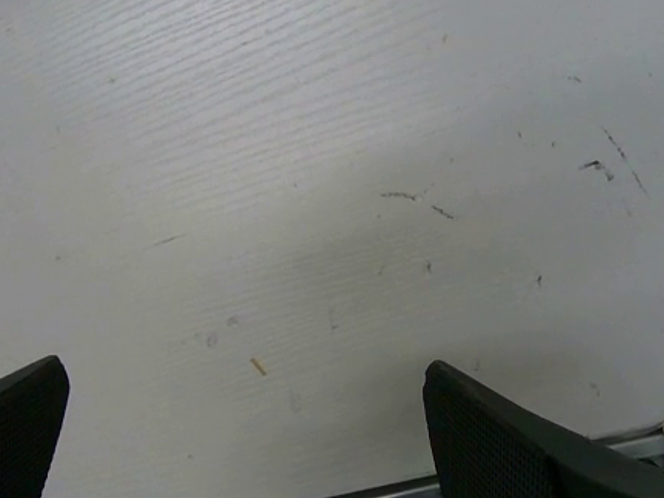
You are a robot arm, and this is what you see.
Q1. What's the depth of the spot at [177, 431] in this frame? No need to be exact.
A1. 31 centimetres

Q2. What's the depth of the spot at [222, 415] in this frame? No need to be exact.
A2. 31 centimetres

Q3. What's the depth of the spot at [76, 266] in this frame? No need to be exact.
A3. 30 centimetres

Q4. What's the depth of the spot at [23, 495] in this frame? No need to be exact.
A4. 11 centimetres

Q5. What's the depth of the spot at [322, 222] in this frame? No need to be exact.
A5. 29 centimetres

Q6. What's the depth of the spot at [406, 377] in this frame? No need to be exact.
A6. 30 centimetres

